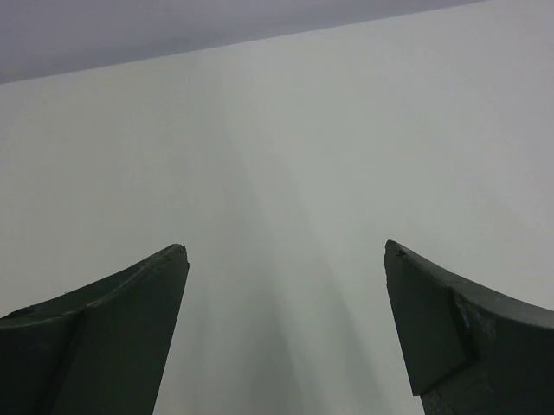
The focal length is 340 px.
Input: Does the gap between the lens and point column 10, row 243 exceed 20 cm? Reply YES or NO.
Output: YES
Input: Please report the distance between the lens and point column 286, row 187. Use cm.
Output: About 30.6 cm
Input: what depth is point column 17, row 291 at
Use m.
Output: About 0.254 m
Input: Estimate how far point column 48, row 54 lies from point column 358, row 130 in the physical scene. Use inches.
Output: About 15.8 in
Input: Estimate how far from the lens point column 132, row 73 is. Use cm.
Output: About 42.8 cm
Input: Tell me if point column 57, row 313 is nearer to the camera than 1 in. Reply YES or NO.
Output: NO
